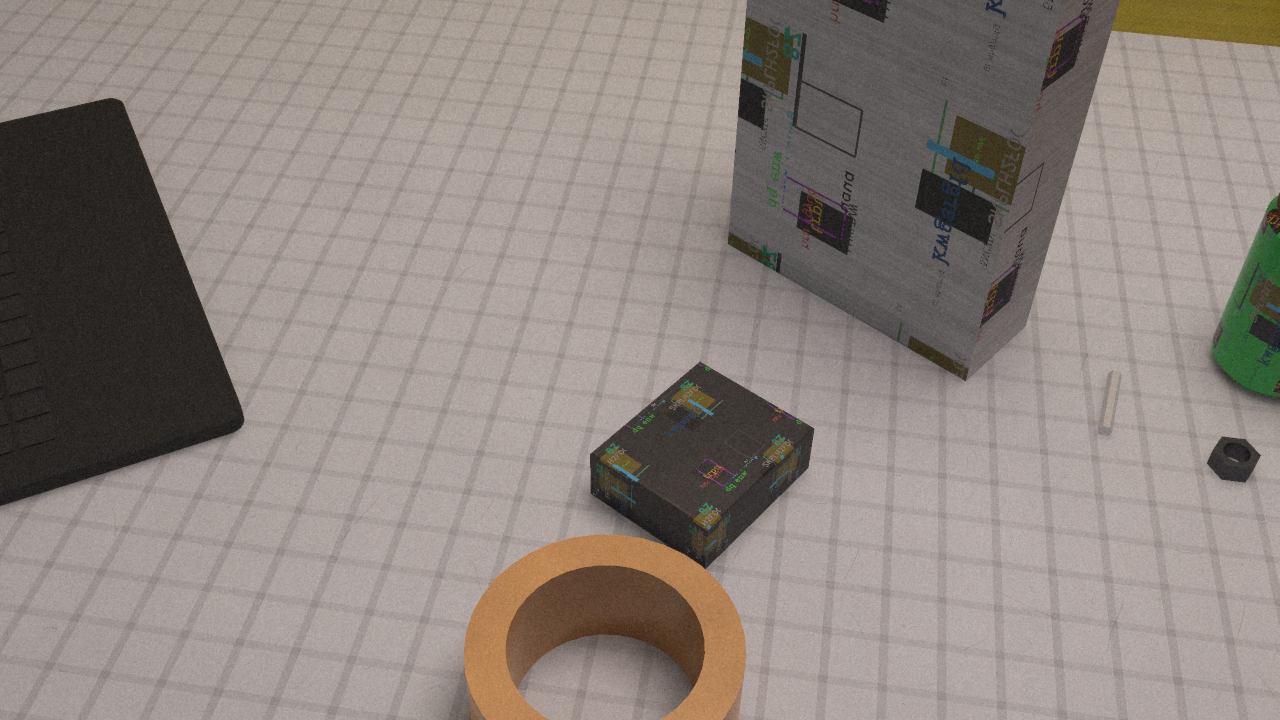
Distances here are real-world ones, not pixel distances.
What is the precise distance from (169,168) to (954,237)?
46.5 cm

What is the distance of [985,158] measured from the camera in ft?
2.003

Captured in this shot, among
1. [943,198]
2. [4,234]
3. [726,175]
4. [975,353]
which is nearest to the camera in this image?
[943,198]

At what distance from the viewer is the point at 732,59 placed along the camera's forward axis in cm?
91.1

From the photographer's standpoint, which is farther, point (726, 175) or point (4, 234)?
point (726, 175)

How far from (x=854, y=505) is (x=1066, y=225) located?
258 mm

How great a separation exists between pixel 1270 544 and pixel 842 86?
0.947 feet

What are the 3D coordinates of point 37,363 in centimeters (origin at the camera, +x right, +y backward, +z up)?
(-29.9, -67.4, -0.2)

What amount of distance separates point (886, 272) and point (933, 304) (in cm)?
3.0

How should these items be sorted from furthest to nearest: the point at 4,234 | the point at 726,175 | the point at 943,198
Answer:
the point at 726,175
the point at 4,234
the point at 943,198

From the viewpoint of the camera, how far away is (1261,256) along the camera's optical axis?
25.60 inches

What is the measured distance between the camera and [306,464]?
0.645m

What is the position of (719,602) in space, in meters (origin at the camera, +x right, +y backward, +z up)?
(0.031, -0.533, -0.095)

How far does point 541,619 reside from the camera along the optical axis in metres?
0.553

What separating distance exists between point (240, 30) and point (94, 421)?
379 millimetres

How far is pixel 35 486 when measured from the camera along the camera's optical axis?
623 millimetres

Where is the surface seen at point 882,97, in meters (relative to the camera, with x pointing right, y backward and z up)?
(0.113, -0.634, 0.123)

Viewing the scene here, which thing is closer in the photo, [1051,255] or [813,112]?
[813,112]

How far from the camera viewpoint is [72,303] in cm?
70.6

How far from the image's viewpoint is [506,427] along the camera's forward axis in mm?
664

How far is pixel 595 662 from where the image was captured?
568 mm

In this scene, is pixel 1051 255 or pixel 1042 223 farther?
pixel 1051 255

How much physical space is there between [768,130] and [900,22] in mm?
111
